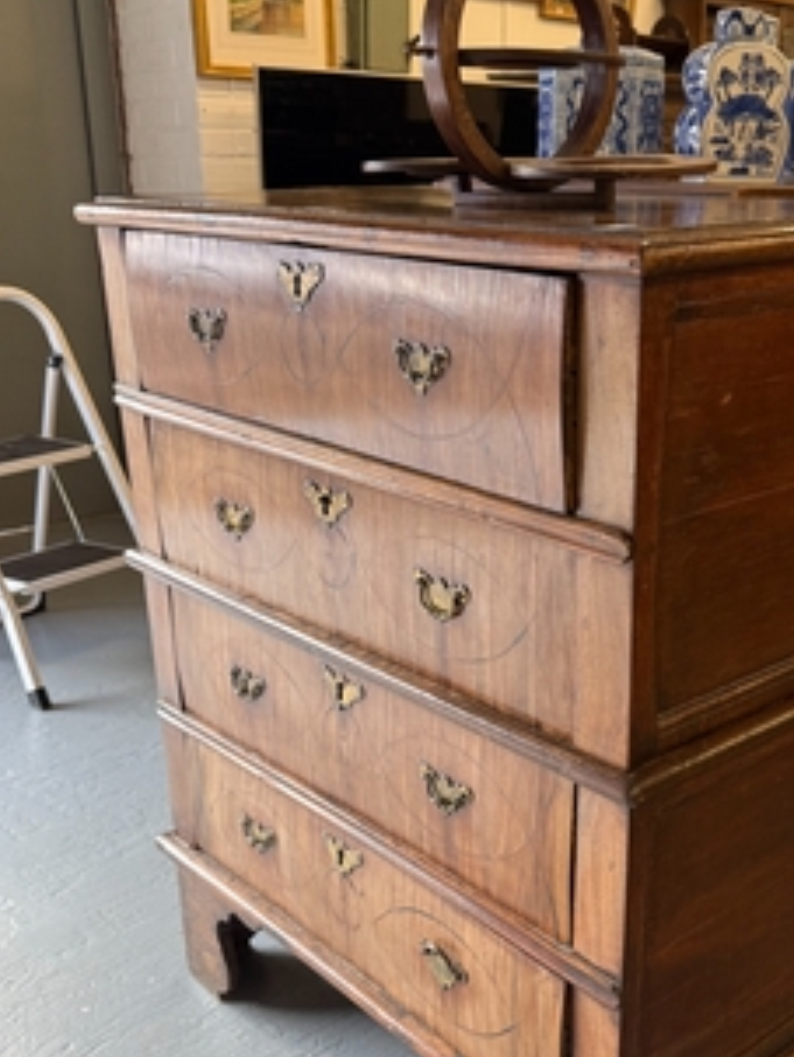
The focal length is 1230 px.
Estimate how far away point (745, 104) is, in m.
1.715
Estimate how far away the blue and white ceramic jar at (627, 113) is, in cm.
175.7
